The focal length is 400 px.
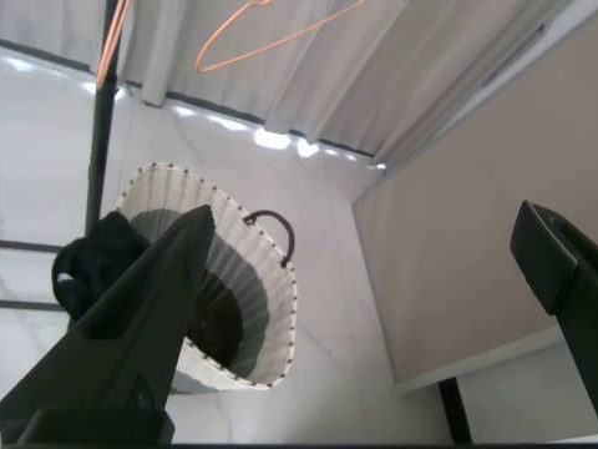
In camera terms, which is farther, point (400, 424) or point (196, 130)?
point (196, 130)

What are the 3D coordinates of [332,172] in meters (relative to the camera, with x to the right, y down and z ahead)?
(0.151, -0.231, 1.797)

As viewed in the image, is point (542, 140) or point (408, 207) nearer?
point (542, 140)

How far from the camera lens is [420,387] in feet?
4.268

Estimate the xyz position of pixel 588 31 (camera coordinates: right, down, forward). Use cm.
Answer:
(82.9, -55.3, 107.3)

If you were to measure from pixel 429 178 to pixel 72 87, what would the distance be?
1279mm

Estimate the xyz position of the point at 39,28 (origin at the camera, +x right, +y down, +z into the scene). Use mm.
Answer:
(-834, -634, 1362)

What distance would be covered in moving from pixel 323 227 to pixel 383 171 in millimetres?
565

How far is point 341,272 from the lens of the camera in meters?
1.541

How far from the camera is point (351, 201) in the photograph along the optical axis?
5.786 feet

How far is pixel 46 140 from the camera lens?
1.294 m

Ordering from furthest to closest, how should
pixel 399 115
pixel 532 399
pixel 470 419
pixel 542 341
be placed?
pixel 399 115, pixel 470 419, pixel 532 399, pixel 542 341

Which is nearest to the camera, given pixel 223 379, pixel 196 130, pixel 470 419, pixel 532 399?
pixel 223 379

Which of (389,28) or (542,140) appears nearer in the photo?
(542,140)

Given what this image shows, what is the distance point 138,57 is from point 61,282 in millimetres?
989

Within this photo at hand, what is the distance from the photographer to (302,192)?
1.656 metres

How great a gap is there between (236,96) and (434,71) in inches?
32.16

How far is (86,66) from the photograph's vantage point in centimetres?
145.7

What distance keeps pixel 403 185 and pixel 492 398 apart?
2.668 feet

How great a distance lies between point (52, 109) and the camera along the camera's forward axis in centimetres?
135.4

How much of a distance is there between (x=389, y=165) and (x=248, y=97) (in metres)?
0.768

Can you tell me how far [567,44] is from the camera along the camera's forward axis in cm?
111.9

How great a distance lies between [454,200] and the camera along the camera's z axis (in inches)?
52.75
